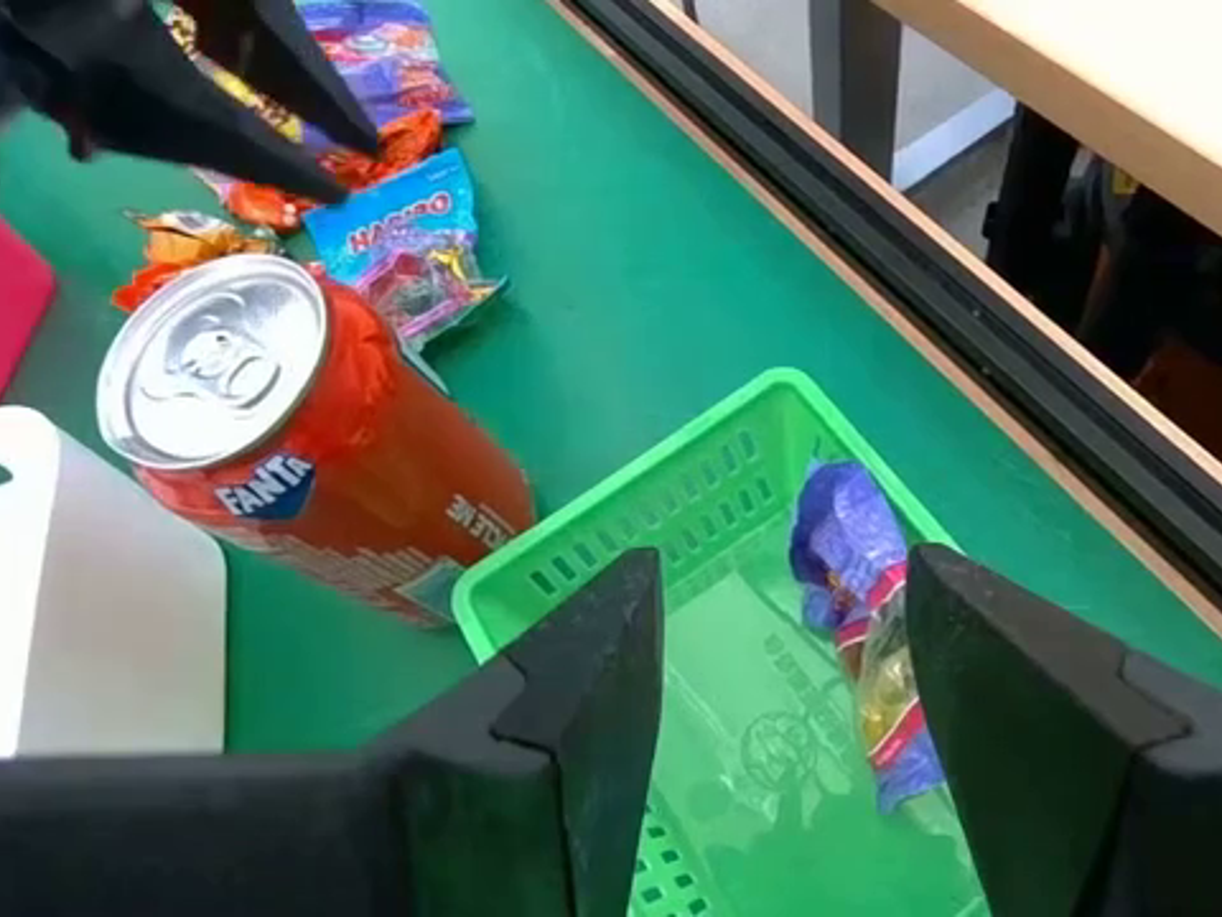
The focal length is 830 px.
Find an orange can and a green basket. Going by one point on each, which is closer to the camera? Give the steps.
Orange can: at (291, 436), depth ≈ 17.3 cm
Green basket: at (767, 836), depth ≈ 22.9 cm
Depths: 17.3 < 22.9
Closer: orange can
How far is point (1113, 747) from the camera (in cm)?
6.1
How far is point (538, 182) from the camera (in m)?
0.358
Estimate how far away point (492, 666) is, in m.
0.073
